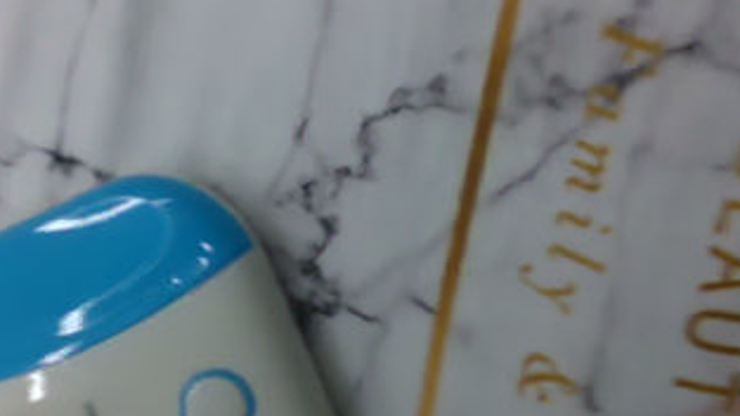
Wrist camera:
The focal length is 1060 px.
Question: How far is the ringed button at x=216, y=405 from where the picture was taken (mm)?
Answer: Roughly 364 millimetres.

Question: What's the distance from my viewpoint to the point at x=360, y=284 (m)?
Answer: About 0.373 metres.

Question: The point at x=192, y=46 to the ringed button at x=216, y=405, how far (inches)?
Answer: I'd say 4.9 inches.

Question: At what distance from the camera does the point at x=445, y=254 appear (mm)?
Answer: Somewhere near 361 millimetres.

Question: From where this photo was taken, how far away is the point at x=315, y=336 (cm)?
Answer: Approximately 38.1 centimetres.

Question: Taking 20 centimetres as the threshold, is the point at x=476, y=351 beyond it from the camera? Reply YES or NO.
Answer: YES

